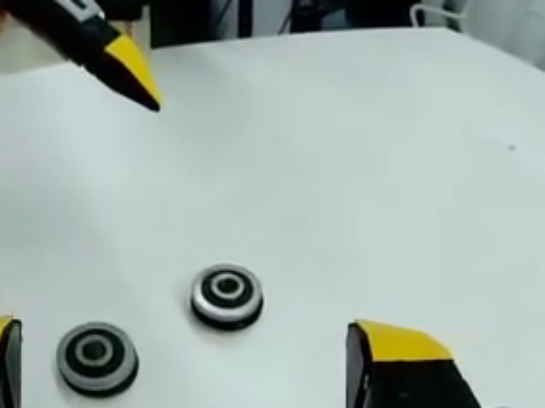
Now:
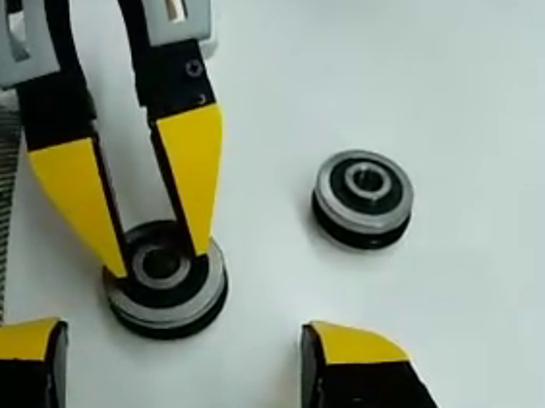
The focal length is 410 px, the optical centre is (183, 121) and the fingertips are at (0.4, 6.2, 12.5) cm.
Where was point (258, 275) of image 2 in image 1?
[158, 351]
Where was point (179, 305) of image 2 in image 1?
[106, 375]
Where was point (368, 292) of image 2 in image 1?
[238, 362]
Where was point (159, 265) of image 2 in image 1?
[92, 351]
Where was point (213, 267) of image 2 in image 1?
[127, 348]
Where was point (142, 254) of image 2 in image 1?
[81, 343]
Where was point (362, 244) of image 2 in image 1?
[229, 327]
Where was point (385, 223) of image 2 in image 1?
[244, 312]
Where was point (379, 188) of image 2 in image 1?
[236, 290]
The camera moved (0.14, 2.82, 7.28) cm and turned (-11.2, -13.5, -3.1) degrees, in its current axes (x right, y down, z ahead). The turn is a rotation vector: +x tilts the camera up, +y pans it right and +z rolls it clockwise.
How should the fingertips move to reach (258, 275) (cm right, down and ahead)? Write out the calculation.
Same point in image 1: (158, 351)
Lens distortion: too large to triangulate
Depth by eye ~ 14.6 cm
Right of the camera ~ 2.8 cm
Down from the camera ~ 5.8 cm
From the fingertips = (right, down, depth) - fingertips = (2.8, 5.8, 14.6) - (0.4, 6.2, 12.5) = (2.4, -0.4, 2.1) cm
Would the fingertips close on that exact spot? no
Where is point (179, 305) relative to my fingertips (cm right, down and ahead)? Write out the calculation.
Same point in image 1: (106, 375)
Lens distortion: too large to triangulate
Depth by eye ~ 12.3 cm
Right of the camera ~ -0.2 cm
Down from the camera ~ 5.9 cm
From the fingertips = (right, down, depth) - fingertips = (-0.2, 5.9, 12.3) - (0.4, 6.2, 12.5) = (-0.6, -0.3, -0.2) cm
Would the fingertips close on that exact spot? yes
